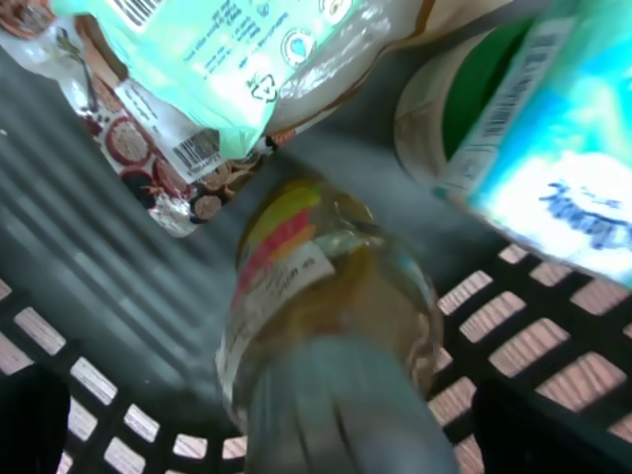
[request] On which side, left or right, of the fingers is the packet at pixel 568,169?
[reply] right
[request] how far ahead of the gripper tips is the packet at pixel 568,169 along its axis
[m]
[reply] 0.024 metres
[request] Teleop question: on the wrist feed, do I drive up or down to aim at the packet at pixel 568,169?
[reply] up
